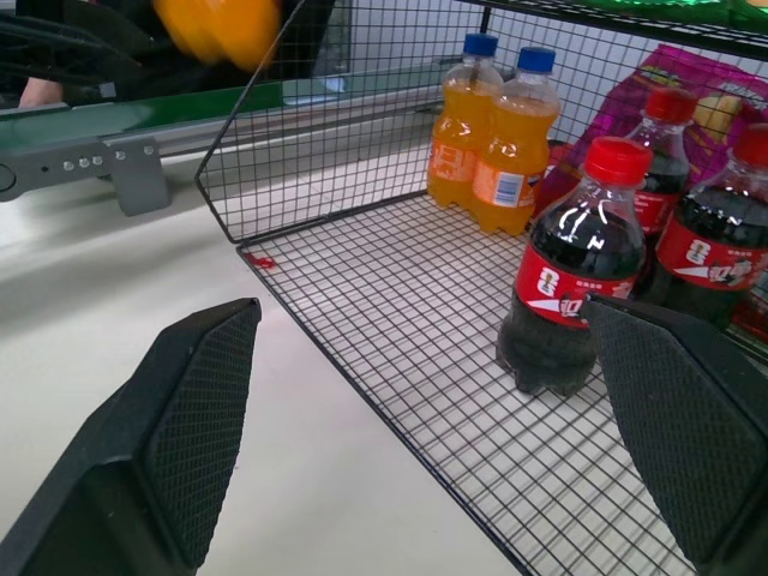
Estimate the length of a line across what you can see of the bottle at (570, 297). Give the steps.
Physical size ≈ 14.7 cm
Opposite edges: (543, 386), (620, 138)
Apparent size = √((620 − 543)² + (386 − 138)²) = 260 px
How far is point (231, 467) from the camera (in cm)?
8.2
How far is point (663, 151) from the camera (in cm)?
32.1
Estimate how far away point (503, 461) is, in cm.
26.0
